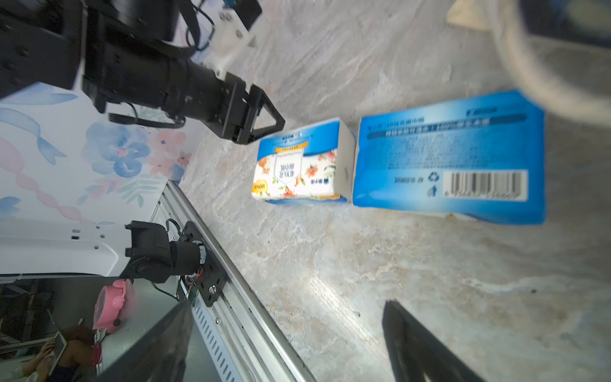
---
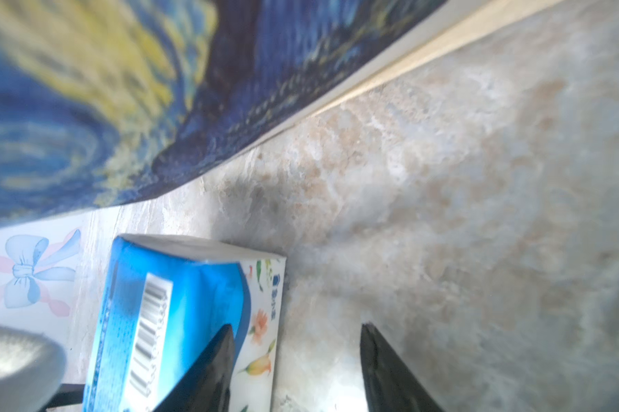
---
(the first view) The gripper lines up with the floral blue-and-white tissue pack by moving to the right.
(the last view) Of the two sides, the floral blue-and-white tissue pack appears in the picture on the left.
